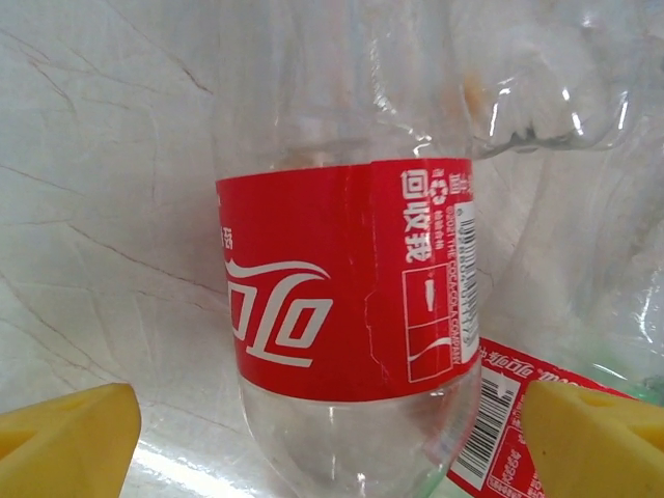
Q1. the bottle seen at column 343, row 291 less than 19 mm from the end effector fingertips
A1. No

